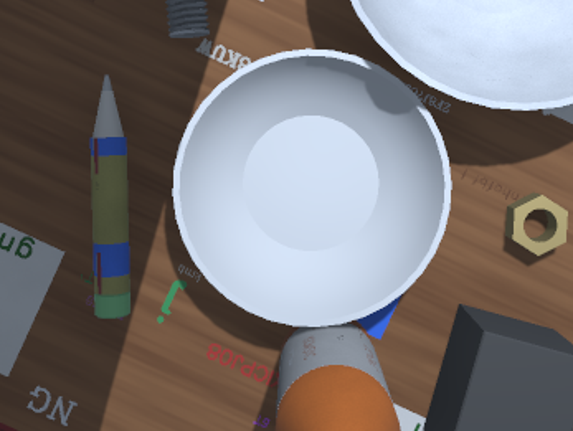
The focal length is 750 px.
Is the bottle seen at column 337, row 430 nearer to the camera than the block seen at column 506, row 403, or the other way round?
the bottle

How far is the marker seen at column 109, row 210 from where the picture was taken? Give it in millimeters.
about 360 millimeters

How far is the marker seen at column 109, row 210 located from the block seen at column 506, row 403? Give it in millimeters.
about 200 millimeters

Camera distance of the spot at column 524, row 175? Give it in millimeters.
about 372 millimeters

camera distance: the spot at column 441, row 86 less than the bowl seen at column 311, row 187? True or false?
true

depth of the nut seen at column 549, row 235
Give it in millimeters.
about 367 millimeters

